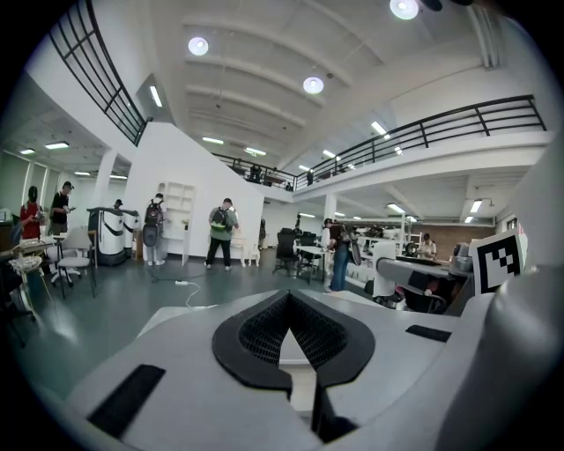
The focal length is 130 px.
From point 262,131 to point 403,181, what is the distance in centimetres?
606.2

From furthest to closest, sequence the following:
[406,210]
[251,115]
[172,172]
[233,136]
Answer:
[233,136]
[251,115]
[406,210]
[172,172]

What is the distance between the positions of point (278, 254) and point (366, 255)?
6.861 feet

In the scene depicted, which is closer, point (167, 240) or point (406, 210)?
point (167, 240)

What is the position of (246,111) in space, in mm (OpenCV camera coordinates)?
(-1666, -4751, 4450)

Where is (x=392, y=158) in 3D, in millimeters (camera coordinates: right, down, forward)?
(2235, -1398, 2206)

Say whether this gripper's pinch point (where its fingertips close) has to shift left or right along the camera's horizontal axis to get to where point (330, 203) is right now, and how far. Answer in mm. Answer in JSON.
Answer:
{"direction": "right", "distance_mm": 1252}

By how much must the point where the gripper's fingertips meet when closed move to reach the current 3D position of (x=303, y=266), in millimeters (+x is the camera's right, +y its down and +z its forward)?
(455, 1057, 3372)

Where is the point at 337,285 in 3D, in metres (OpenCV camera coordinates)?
(0.986, 1.183, 2.383)

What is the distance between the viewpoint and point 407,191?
276.5cm

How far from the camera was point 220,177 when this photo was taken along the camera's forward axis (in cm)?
313.0

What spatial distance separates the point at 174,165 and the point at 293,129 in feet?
17.042

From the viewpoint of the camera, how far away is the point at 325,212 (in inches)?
149.70

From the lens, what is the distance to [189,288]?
1.659 m

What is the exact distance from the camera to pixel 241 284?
7.315 ft

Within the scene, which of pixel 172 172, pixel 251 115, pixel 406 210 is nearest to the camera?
pixel 172 172

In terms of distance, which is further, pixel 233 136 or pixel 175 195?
pixel 233 136

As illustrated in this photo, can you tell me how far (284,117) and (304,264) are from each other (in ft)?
18.676

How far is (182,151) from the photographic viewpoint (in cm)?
260.6

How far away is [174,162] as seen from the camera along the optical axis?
2.540 metres

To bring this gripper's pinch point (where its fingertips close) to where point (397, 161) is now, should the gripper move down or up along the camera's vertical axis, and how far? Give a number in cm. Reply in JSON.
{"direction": "up", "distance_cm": 136.7}

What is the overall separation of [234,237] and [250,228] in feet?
1.642

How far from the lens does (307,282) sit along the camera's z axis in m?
2.738

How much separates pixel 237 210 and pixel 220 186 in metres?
0.753

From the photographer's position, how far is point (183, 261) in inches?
96.14

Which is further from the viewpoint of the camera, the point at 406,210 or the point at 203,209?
the point at 406,210

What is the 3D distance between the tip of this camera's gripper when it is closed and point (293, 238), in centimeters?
342.0
